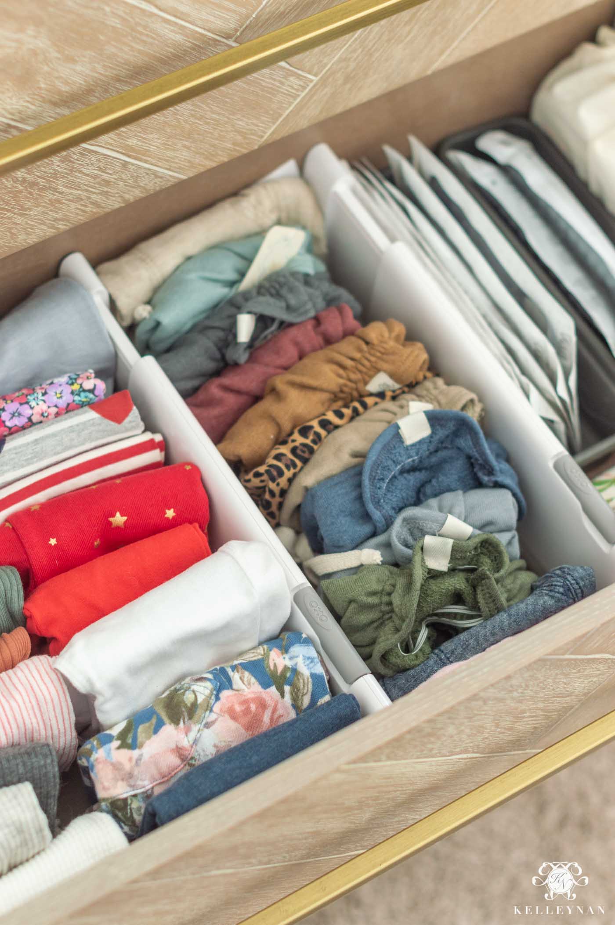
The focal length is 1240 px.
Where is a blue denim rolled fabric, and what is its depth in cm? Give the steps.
Position in the image: (250, 760)
Edges: (141, 823), (357, 701)
Size in the image = √((357 − 141)² + (823 − 701)²) = 248 px
Real size ≈ 14.4 cm
Depth = focal length × real size ÷ size in the image = 1240 × 14.4 ÷ 248 = 72.0 cm
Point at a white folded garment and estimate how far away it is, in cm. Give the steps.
Position in the image: (178, 631)
Edges: (77, 690), (281, 570)
Size in the image = √((281 − 77)² + (690 − 570)²) = 237 px
Real size ≈ 14.5 cm
Depth = focal length × real size ÷ size in the image = 1240 × 14.5 ÷ 237 = 75.9 cm
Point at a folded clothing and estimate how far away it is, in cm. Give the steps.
Position in the image: (200, 723)
Edges: (92, 788), (316, 653)
Size in the image = √((316 − 92)² + (788 − 653)²) = 262 px
Real size ≈ 15.7 cm
Depth = focal length × real size ÷ size in the image = 1240 × 15.7 ÷ 262 = 74.3 cm
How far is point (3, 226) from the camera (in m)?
0.766
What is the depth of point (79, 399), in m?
0.860
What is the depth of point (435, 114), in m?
1.060
